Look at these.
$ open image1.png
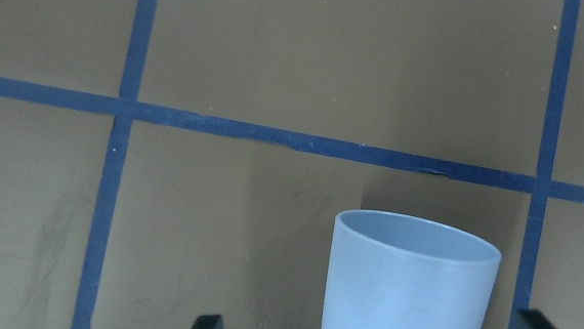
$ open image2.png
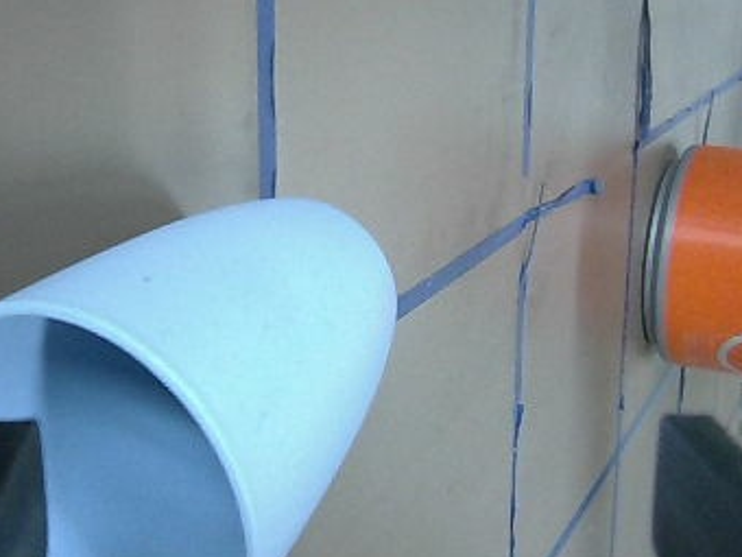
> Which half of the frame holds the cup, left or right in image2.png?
left
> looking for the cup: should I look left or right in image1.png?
right
